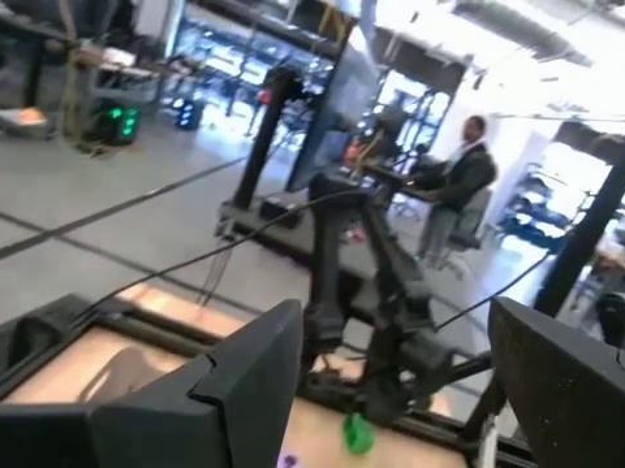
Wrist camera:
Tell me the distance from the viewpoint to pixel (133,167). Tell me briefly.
Pixel (133,167) appears at a camera distance of 4.25 m.
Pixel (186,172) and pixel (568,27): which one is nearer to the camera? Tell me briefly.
Of pixel (186,172) and pixel (568,27), the shallower in depth is pixel (568,27).
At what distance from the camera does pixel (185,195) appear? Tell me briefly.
Pixel (185,195) is at a depth of 4.05 m.
